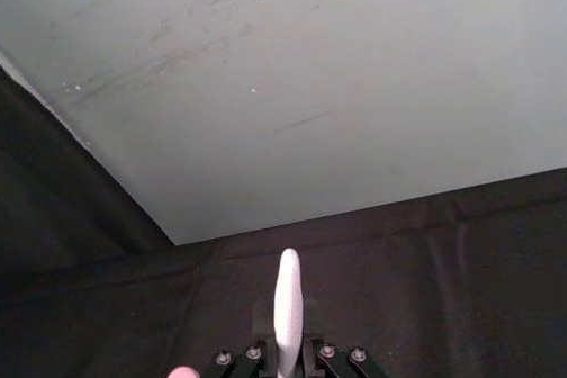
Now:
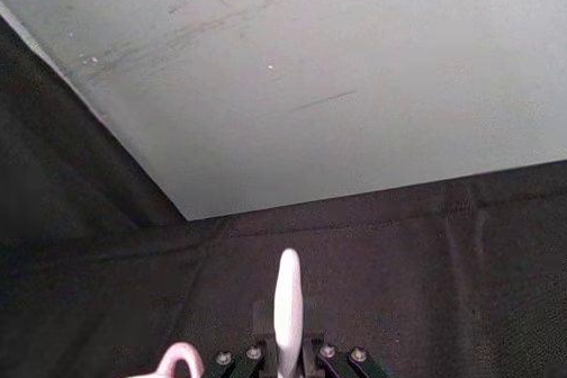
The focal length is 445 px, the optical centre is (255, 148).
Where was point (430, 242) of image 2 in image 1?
[415, 257]
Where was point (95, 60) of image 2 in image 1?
[78, 87]
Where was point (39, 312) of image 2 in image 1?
[30, 344]
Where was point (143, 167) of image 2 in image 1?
[128, 192]
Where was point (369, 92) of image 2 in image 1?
[349, 112]
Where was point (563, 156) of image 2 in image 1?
[535, 167]
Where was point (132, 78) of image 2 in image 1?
[116, 104]
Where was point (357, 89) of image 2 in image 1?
[337, 109]
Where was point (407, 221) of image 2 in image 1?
[393, 237]
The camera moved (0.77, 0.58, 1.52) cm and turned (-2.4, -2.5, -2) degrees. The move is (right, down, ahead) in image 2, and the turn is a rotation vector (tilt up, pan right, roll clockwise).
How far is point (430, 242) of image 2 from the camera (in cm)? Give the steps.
In image 1: (415, 257)
Lens distortion: small
Corrected for the turn = (415, 257) rotated by (2.4, 2.5, 2) degrees = (432, 245)
Shift in y = 245 - 242 = 3 px, too small to triangulate
Depth ≈ 35.9 cm
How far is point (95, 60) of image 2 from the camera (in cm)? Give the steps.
In image 1: (78, 87)
Lens distortion: small
Corrected for the turn = (78, 87) rotated by (2.4, 2.5, 2) degrees = (102, 63)
Shift in x = 102 - 95 = 7 px, too small to triangulate
Depth ≈ 84.1 cm
